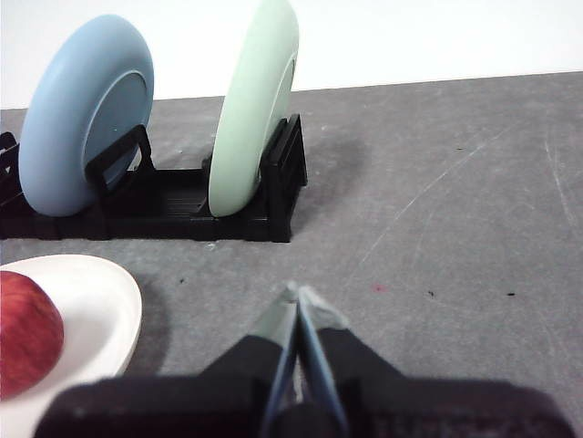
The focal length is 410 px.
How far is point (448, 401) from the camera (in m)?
0.054
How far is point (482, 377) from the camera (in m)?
0.235
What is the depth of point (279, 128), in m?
0.372
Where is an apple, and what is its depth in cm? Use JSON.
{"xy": [25, 332], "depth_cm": 23.7}
